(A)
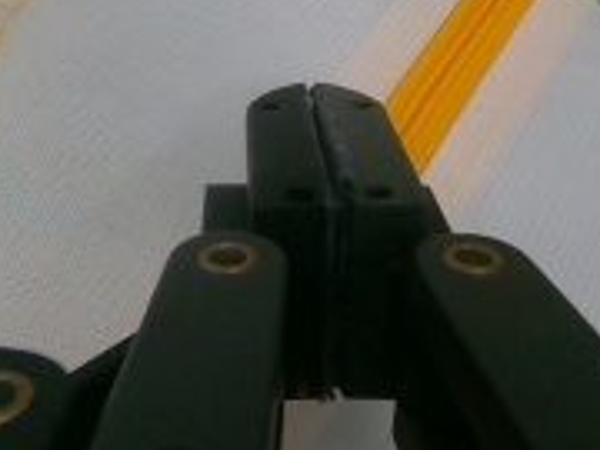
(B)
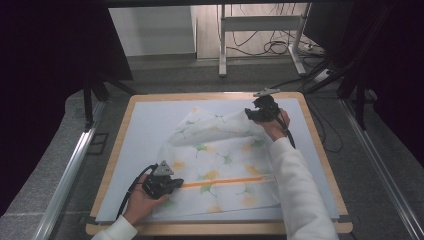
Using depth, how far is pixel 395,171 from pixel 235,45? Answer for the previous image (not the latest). 1.9 inches
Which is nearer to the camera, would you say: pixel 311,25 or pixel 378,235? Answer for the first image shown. pixel 378,235
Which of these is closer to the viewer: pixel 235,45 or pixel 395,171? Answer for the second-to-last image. pixel 395,171
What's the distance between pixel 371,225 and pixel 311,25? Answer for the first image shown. 2.2 inches
